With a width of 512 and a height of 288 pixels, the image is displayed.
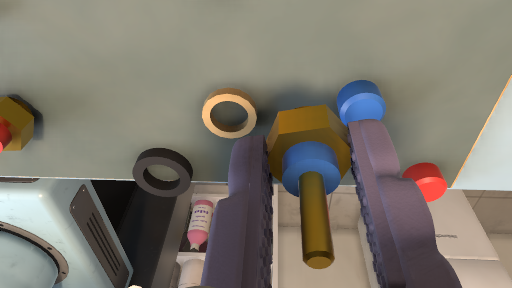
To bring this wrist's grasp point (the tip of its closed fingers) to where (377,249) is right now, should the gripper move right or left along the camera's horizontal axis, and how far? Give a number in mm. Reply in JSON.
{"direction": "right", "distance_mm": 23}

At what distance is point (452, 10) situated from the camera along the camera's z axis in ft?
0.470

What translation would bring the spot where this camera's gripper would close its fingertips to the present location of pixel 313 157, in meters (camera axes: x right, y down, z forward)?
(0.012, 0.002, -0.020)

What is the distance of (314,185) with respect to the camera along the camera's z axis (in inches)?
3.84

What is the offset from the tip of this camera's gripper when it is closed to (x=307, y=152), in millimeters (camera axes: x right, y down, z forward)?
(10, 0, -18)

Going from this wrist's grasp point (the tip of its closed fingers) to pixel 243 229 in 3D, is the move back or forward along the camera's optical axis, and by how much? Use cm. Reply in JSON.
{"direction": "back", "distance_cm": 3.4}

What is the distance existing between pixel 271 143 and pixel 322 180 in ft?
0.069

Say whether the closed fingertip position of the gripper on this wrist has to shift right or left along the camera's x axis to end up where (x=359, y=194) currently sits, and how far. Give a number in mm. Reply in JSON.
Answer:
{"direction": "right", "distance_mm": 25}

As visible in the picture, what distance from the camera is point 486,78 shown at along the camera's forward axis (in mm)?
163

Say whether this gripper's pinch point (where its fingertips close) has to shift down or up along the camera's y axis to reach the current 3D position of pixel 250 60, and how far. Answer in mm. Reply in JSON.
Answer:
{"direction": "up", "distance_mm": 43}

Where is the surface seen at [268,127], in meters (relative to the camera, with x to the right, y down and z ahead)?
(0.007, -0.009, 0.189)

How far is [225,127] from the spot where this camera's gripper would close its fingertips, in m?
0.073

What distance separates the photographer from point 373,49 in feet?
0.513

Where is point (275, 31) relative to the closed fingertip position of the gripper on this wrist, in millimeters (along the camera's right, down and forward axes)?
(4, -54, 34)

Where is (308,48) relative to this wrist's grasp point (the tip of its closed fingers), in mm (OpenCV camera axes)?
(19, -47, 39)

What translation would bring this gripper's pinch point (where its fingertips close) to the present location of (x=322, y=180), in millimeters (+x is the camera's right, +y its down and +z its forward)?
(15, 9, -18)

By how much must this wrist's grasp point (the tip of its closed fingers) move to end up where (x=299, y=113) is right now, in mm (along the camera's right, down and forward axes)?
(9, -12, -10)

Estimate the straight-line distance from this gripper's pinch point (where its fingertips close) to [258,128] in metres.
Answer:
0.072

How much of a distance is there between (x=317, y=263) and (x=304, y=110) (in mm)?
48

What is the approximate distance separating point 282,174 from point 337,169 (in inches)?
0.66
